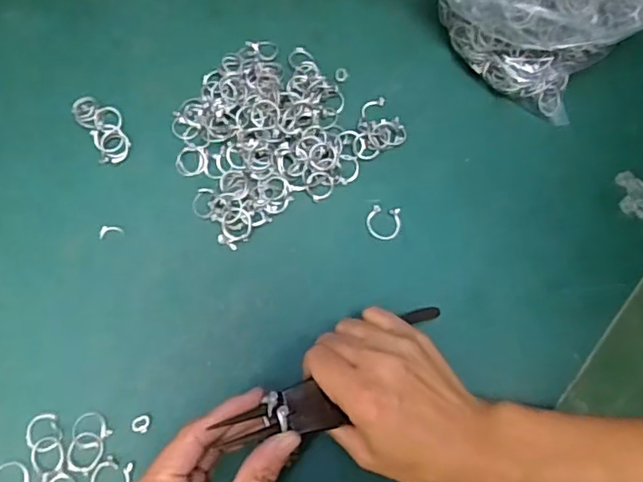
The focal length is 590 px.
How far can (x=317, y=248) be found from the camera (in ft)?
1.37

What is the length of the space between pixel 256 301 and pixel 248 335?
0.077 feet

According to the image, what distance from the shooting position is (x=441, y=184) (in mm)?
422

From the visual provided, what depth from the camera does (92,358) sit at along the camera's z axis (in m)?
0.40

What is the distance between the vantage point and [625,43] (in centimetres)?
45.4

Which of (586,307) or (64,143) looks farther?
(64,143)

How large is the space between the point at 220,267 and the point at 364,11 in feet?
0.80

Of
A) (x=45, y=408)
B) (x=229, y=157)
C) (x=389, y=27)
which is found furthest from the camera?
(x=389, y=27)

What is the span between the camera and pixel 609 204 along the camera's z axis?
0.42m

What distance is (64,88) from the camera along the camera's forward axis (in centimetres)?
44.7

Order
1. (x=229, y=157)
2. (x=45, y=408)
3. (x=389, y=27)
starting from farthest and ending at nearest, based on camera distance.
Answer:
1. (x=389, y=27)
2. (x=229, y=157)
3. (x=45, y=408)

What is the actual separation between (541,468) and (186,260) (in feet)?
0.83

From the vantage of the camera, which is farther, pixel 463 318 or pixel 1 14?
pixel 1 14

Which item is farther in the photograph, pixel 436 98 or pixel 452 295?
pixel 436 98

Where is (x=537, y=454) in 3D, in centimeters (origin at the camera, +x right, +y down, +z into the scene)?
(11.4, 11.2, 32.1)

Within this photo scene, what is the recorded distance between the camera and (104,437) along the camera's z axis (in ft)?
1.25

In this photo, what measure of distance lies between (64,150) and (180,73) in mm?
104

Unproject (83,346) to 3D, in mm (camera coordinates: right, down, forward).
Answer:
(-158, 69, 398)

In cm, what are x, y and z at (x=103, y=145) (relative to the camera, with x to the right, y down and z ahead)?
(-16.0, -7.1, 43.0)

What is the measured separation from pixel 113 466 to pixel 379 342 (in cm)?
18.5

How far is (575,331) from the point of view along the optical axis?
39.3 centimetres

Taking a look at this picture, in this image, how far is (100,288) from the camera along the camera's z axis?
1.342 feet

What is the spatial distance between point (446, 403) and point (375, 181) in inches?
6.66
